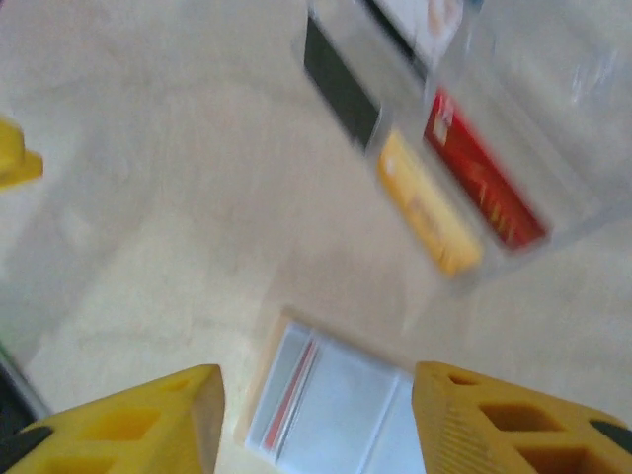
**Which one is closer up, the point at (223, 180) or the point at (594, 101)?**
point at (594, 101)

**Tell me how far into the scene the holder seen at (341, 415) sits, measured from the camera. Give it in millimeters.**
256

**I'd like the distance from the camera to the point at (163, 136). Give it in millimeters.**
337

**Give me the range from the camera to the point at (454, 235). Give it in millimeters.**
209

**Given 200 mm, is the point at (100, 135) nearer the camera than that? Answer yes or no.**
no

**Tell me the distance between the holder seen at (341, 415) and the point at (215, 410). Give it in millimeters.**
190

